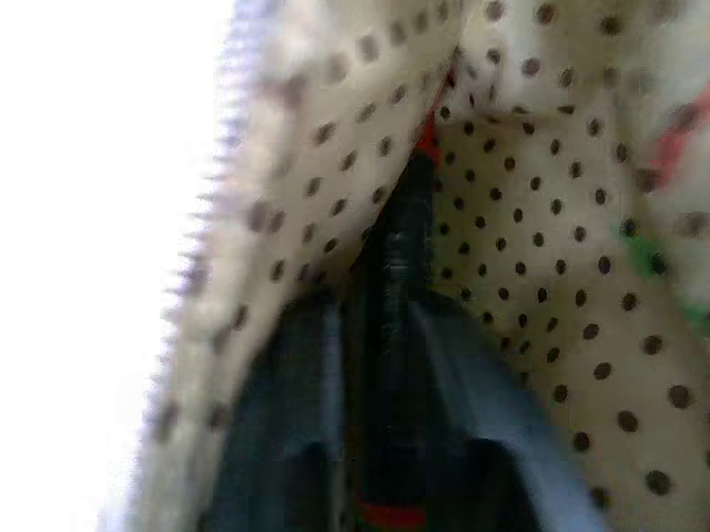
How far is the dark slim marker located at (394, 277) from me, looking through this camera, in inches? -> 3.7
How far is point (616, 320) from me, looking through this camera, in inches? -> 3.3
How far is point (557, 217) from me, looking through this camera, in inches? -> 3.9
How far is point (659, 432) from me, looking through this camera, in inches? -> 2.8
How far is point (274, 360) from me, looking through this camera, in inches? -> 2.5
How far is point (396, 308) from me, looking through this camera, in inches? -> 3.6
